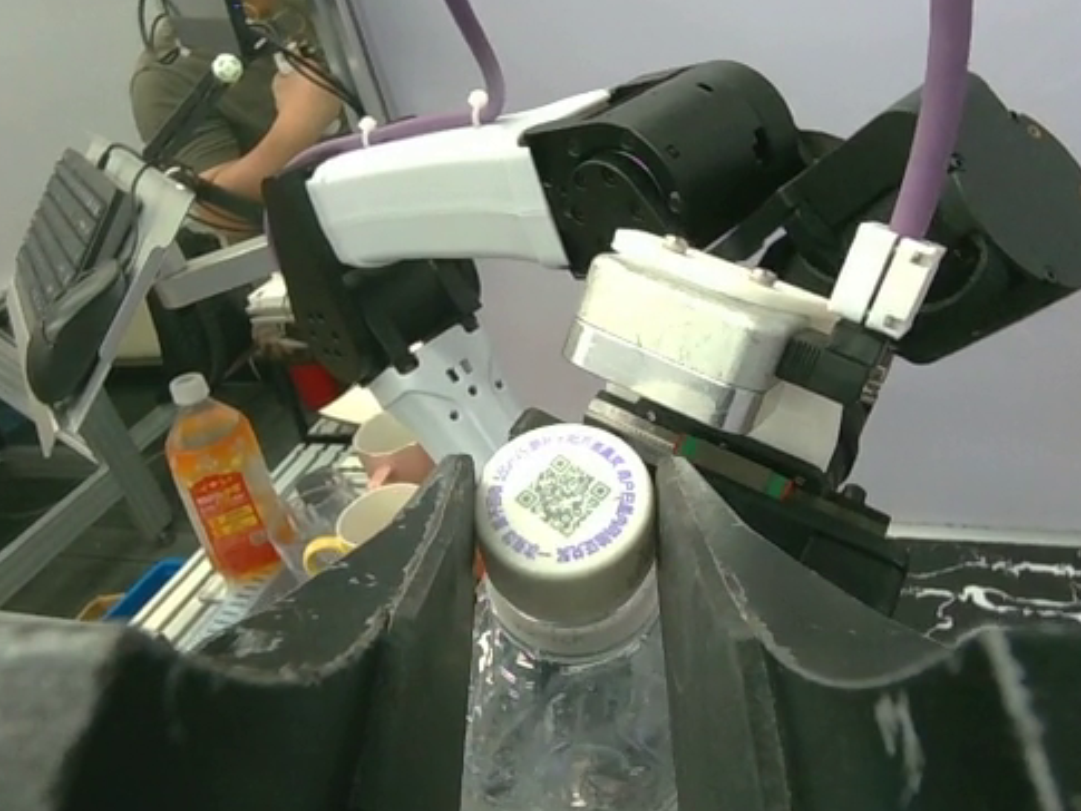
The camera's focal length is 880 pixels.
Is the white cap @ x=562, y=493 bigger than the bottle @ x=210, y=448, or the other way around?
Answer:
The bottle
